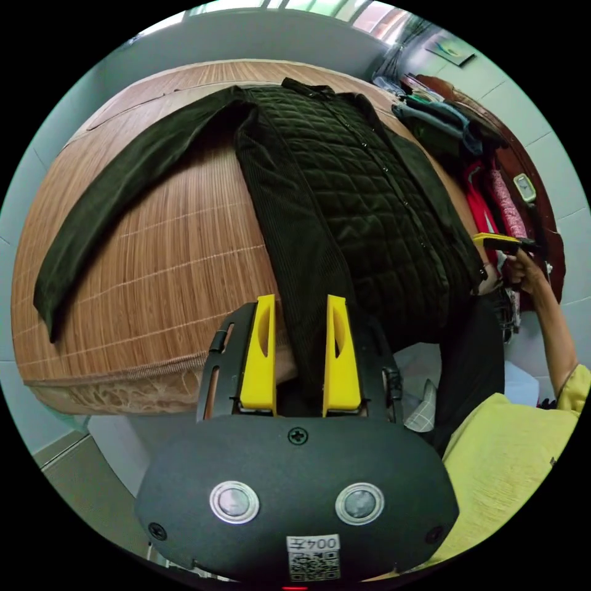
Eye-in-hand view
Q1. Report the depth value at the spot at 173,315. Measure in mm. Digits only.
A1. 153

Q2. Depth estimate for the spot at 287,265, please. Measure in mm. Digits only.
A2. 179

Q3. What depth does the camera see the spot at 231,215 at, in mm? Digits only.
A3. 186

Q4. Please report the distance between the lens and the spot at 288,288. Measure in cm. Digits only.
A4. 17.6

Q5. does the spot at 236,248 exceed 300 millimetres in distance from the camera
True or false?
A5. false

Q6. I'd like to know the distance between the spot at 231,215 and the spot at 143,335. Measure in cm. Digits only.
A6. 17.0

